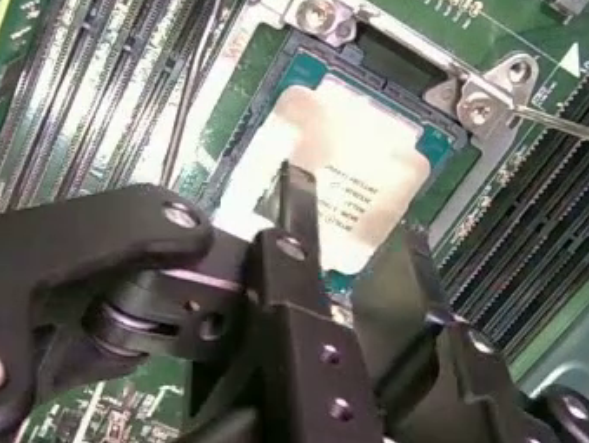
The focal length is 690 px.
Weighing the surface at (x=112, y=271) against the surface at (x=558, y=162) for camera distance, the nearer is the surface at (x=112, y=271).
Of the surface at (x=231, y=310) and the surface at (x=343, y=372), the one nearer the lens is the surface at (x=343, y=372).
